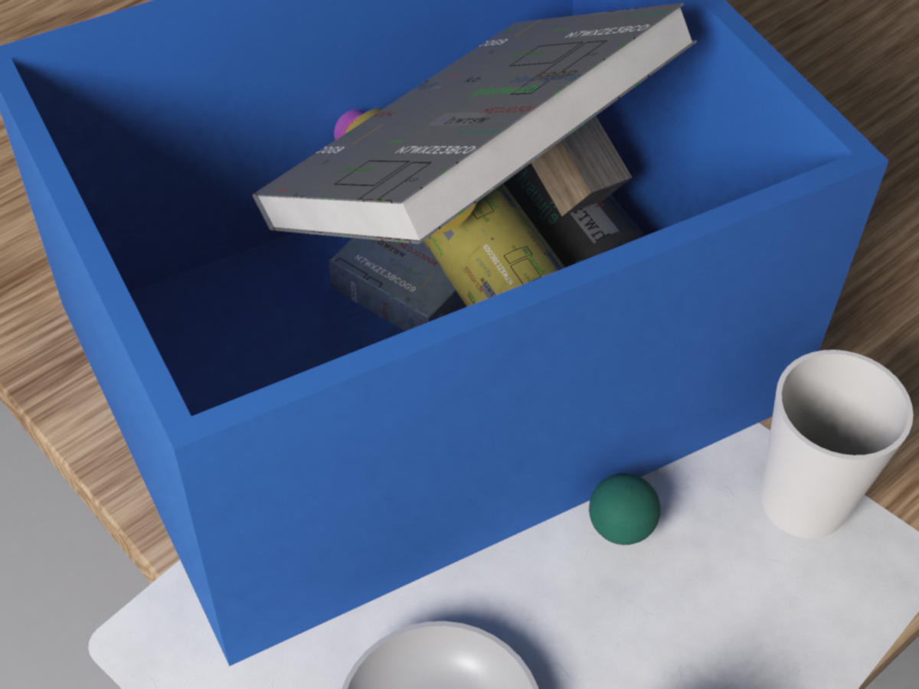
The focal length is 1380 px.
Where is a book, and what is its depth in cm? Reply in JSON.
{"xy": [472, 125], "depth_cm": 73.0}
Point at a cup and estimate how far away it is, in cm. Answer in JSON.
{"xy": [835, 420], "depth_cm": 83.3}
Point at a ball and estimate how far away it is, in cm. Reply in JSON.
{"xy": [624, 509], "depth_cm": 80.3}
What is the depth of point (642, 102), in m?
0.916
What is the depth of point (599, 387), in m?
0.755
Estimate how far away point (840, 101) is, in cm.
108.6
